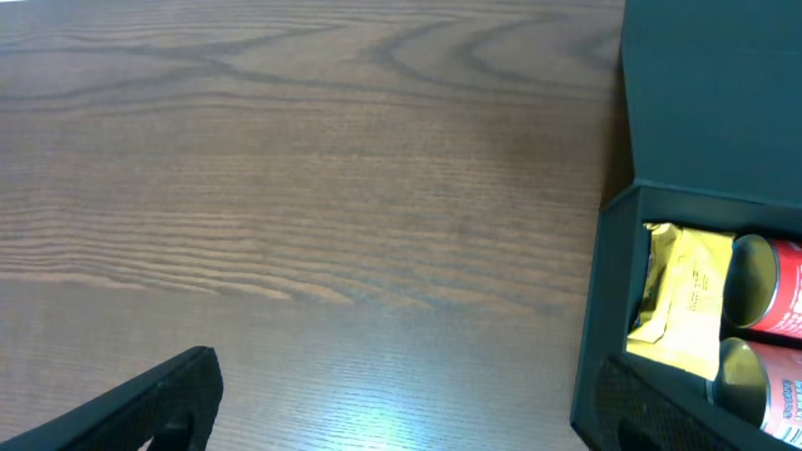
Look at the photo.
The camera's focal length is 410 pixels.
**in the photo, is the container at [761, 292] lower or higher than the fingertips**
Higher.

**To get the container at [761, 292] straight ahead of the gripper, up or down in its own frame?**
Down.

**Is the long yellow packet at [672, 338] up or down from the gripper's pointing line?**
Down.

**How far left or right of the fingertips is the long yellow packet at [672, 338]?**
20.0 cm right.

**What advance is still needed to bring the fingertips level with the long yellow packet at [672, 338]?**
16.2 cm.

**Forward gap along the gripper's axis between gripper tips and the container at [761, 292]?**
15.6 cm.

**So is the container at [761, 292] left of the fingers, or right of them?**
Right.

